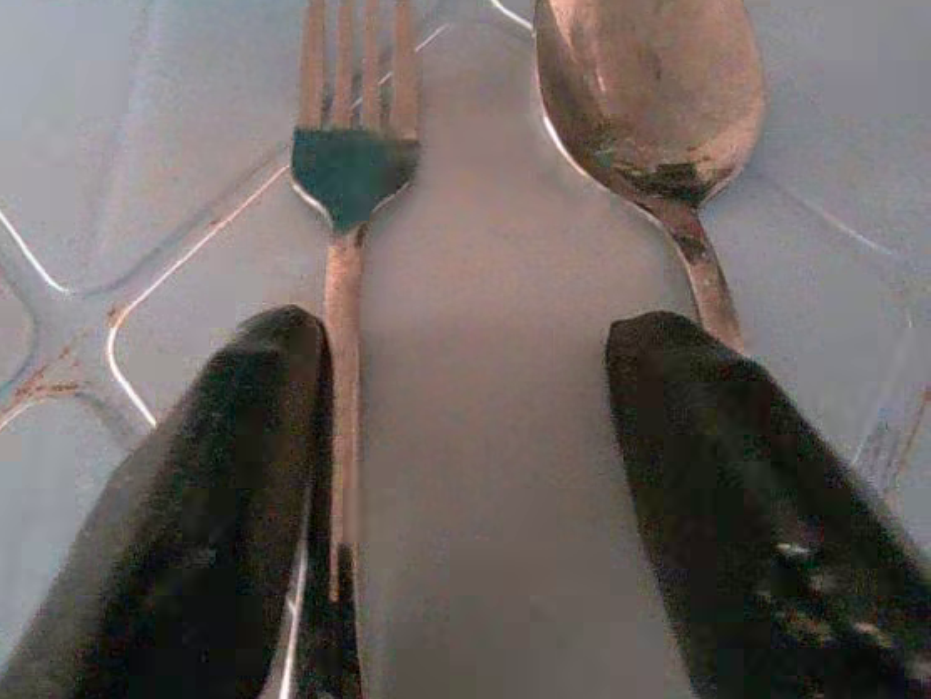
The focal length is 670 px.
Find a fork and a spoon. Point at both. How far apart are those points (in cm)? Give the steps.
Fork: at (350, 166), depth ~ 12.0 cm
Spoon: at (651, 76), depth ~ 11.2 cm
Gap in the image plane ~ 5.2 cm
Depth gap = 12.0 - 11.2 = 0.8 cm
Straight-line distance = sqrt(gap in the image plane**2 + depth gap**2) = sqrt(5.2**2 + 0.8**2) = 5.3 cm
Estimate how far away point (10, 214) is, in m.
0.120
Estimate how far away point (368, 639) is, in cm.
8.5
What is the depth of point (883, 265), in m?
0.110
